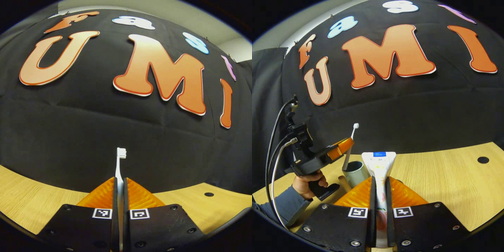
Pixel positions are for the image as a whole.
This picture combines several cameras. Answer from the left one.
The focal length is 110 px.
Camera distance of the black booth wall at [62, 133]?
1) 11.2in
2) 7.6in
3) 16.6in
1) 11.2in

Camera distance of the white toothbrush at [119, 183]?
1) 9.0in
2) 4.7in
2) 4.7in

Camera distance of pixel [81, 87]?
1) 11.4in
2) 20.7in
1) 11.4in

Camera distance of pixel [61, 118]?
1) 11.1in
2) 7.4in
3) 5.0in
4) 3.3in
1) 11.1in

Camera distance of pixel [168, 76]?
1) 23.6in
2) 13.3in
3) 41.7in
2) 13.3in

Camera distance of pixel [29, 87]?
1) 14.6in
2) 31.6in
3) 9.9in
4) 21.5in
3) 9.9in

